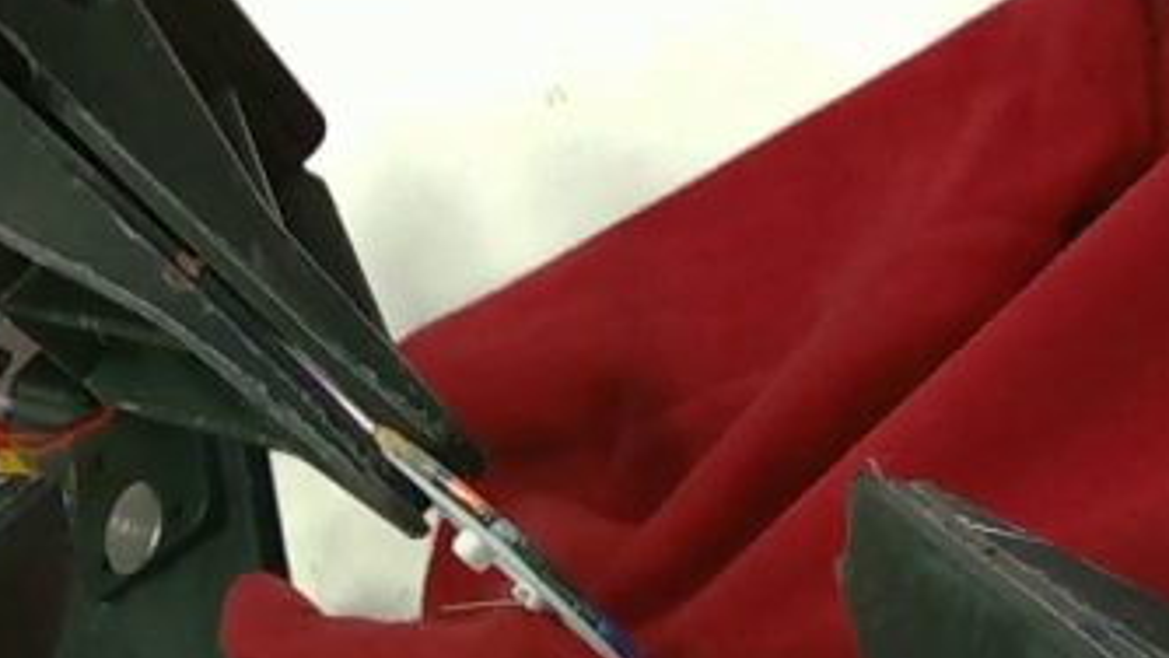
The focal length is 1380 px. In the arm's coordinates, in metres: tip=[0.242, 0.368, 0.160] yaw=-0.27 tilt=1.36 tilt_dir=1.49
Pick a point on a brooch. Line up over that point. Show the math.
Brooch: pixel (526, 565)
Spot straight below the gripper: (991, 639)
Error right in the picture ~ -0.003 m
Error up in the picture ~ -0.008 m (as if seen from straight overhead; perspective puts the point's pixel above the landing spot)
Picture right, in the arm's axes = (cos(yaw), sin(yaw)) = (cos(-0.27), sin(-0.27)) = (0.964, -0.267)
Picture up, in the arm's axes = (-sin(yaw), cos(yaw)) = (0.267, 0.964)
Move = error right * picture right + error up * picture up = -0.003 * (0.964, -0.267) + (-0.008) * (0.267, 0.964) = (-0.005, -0.007) m
Target = tip + move = (0.242, 0.368) + (-0.005, -0.007) = (0.237, 0.361) m
Length of the move = sqrt((-0.005)**2 + (-0.007)**2) = 0.009 m
Already lined up (within 0.02 m)? 0.009 < 0.02, so yes
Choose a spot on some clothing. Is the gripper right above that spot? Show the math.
Clothing: pixel (1167, 369)
Spot straight below the gripper: (991, 639)
Error right in the picture ~ 0.042 m
Error up in the picture ~ 0.040 m
Picture right, in the arm's axes = (cos(yaw), sin(yaw)) = (cos(-0.27), sin(-0.27)) = (0.964, -0.267)
Picture up, in the arm's axes = (-sin(yaw), cos(yaw)) = (0.267, 0.964)
Move = error right * picture right + error up * picture up = 0.042 * (0.964, -0.267) + 0.040 * (0.267, 0.964) = (0.051, 0.027) m
Target = tip + move = (0.242, 0.368) + (0.051, 0.027) = (0.293, 0.395) m
Length of the move = sqrt(0.051**2 + 0.027**2) = 0.058 m
Lined up (within 0.02 m)? 0.058 >= 0.02, so no
